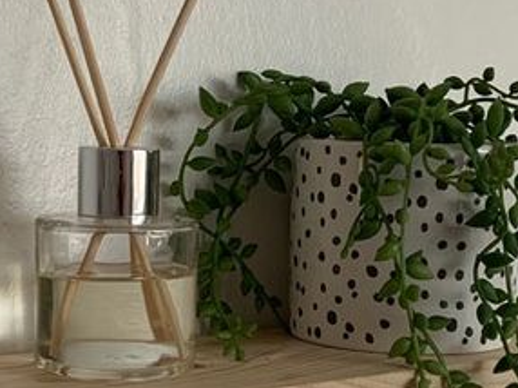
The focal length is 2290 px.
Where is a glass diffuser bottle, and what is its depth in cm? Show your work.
Location: (116, 276)
Opposite edges: (115, 378), (118, 149)
Span in pixels = √((118 − 115)² + (378 − 149)²) = 229 px
Real span ≈ 7.9 cm
Distance = focal length × real span / span in pixels = 2290 × 7.9 / 229 = 79.0 cm
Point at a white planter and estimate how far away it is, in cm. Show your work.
Location: (357, 274)
Opposite edges: (290, 191), (479, 343)
Span in pixels = √((479 − 290)² + (343 − 191)²) = 243 px
Real span ≈ 9.0 cm
Distance = focal length × real span / span in pixels = 2290 × 9.0 / 243 = 84.8 cm
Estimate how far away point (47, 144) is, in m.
0.829
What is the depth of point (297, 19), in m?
0.896
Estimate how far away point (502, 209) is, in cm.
83.1
